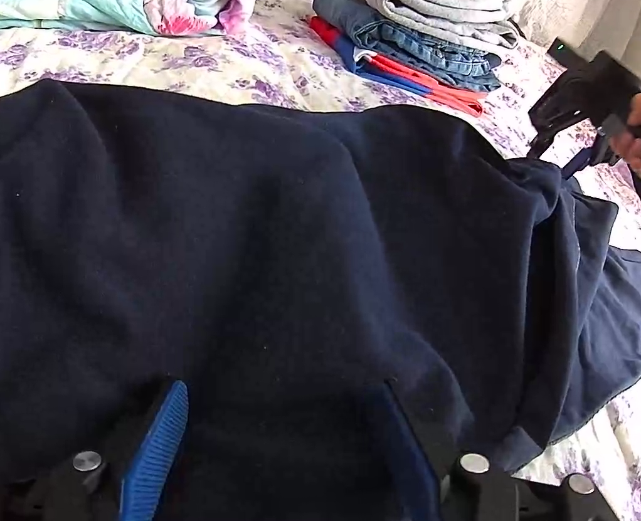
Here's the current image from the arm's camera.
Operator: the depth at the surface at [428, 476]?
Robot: About 71 millimeters.
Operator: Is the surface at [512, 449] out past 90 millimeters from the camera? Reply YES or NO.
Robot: YES.
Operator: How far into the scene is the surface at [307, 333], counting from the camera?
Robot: About 122 millimeters.
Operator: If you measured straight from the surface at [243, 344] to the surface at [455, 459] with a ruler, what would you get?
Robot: About 70 millimeters.
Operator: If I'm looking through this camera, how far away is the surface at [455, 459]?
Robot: About 75 millimeters.
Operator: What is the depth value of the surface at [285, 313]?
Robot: About 123 millimeters.
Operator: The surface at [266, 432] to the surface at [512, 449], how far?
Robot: About 110 millimeters.
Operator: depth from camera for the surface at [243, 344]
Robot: About 115 millimeters.
